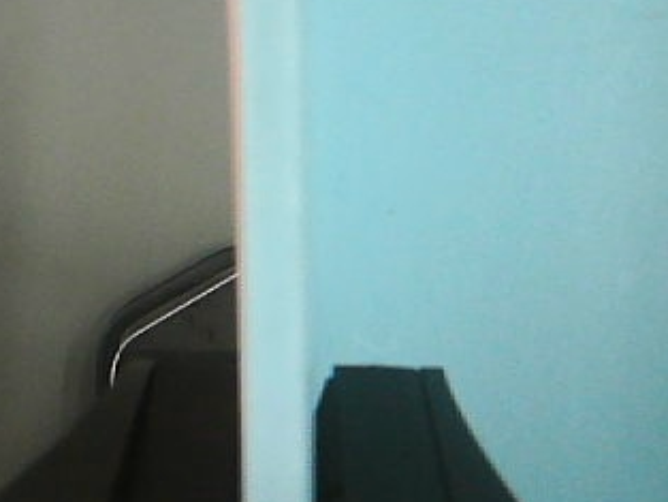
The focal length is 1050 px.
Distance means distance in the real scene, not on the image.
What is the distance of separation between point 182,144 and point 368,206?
0.843m

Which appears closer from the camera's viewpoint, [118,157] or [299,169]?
[299,169]

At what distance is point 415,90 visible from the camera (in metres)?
0.202

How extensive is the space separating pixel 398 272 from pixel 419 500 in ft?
0.391

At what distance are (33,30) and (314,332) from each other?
84.2cm

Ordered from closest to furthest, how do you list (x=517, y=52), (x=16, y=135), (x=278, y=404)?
(x=278, y=404)
(x=517, y=52)
(x=16, y=135)

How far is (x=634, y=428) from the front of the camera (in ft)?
0.679

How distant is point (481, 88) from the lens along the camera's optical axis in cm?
19.3

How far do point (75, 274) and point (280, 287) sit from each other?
0.933 metres

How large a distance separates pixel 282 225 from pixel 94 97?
0.936 m

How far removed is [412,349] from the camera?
212 millimetres

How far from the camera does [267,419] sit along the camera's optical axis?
0.090m

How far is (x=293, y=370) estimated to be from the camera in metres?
0.093

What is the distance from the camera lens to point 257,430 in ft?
0.294

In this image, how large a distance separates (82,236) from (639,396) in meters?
0.842

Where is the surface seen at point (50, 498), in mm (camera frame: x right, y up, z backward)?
(-23, -20, -86)

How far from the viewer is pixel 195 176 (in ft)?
3.332

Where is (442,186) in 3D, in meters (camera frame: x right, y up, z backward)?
(0.021, 0.012, -0.202)

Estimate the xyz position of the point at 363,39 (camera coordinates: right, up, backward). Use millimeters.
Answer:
(6, 41, -204)

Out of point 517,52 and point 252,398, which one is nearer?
point 252,398

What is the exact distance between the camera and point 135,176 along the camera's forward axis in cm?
101.8

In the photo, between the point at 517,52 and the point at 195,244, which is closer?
the point at 517,52

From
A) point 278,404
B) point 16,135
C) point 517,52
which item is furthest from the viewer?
point 16,135
